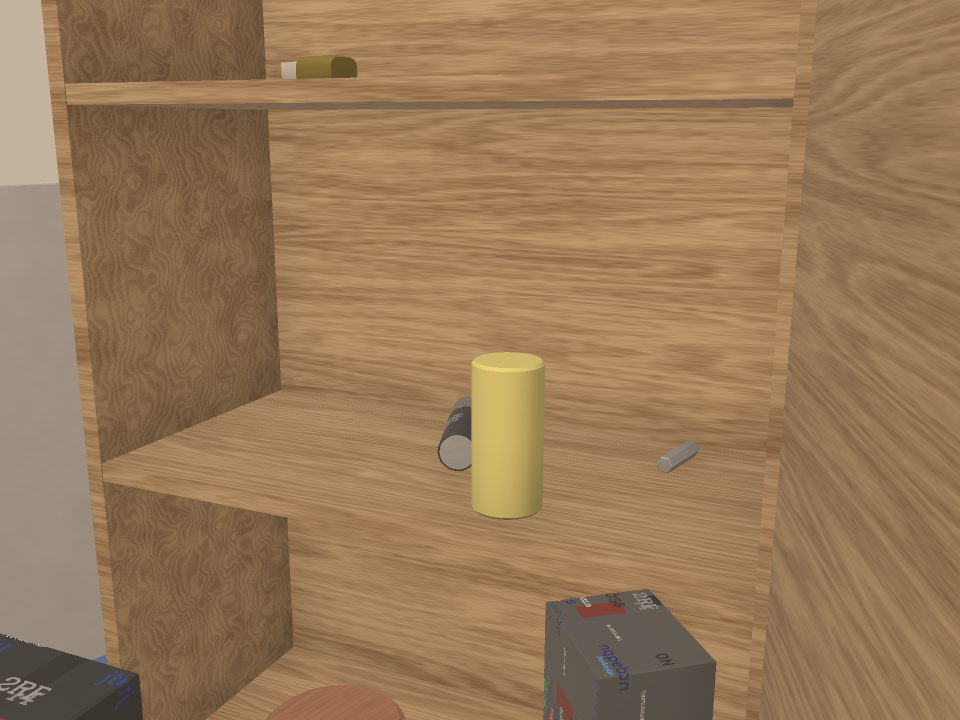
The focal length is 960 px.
Query: Please report the distance between the lens and the cylinder at [507, 435]. (in millimetres) No need to be exact. Answer in JSON.
Result: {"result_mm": 430}
Query: Find the distance between the plug at [320, 67] and the camera. (in millimetres) No need to be exact. Answer in JSON.
Result: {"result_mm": 486}
Query: Which is at less depth: the battery at [457, 437] or the spot at [445, 223]? Answer in JSON.
Result: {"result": "battery at [457, 437]"}
Query: What's the distance to the spot at [931, 251] from the camera position in millimetres? No need to be exact. Answer in JSON.
Result: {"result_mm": 216}
Query: closer to camera: the spot at [939, 75] or the spot at [250, 670]? Answer in JSON.
Result: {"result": "spot at [939, 75]"}
